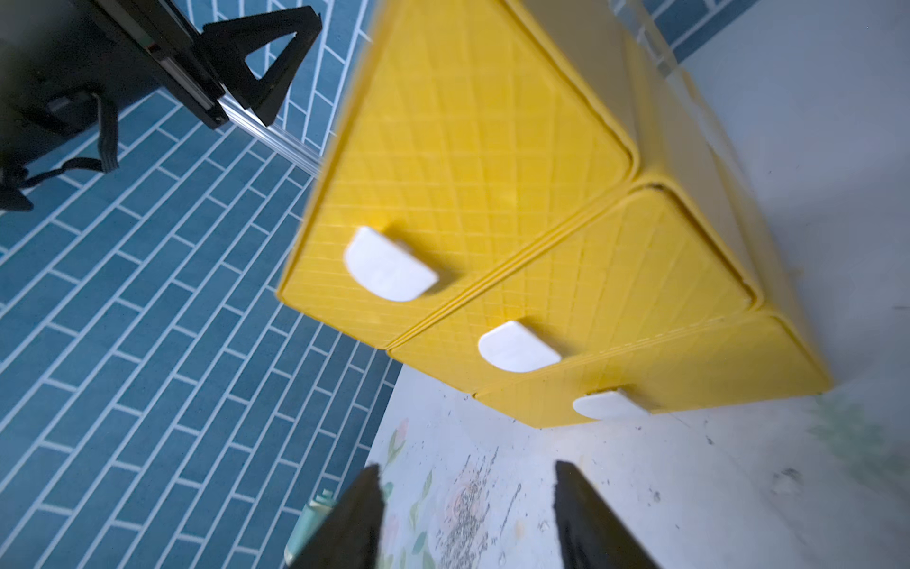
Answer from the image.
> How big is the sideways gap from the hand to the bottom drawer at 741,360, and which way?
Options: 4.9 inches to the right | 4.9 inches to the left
4.9 inches to the right
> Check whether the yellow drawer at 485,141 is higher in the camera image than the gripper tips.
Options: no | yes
yes
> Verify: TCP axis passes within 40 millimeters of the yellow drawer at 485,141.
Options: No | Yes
No
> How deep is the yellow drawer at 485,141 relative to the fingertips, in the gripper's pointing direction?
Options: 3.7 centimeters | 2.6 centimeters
3.7 centimeters
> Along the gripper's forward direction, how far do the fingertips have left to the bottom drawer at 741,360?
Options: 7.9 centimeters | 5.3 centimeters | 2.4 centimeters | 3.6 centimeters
5.3 centimeters
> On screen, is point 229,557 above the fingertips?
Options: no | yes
no
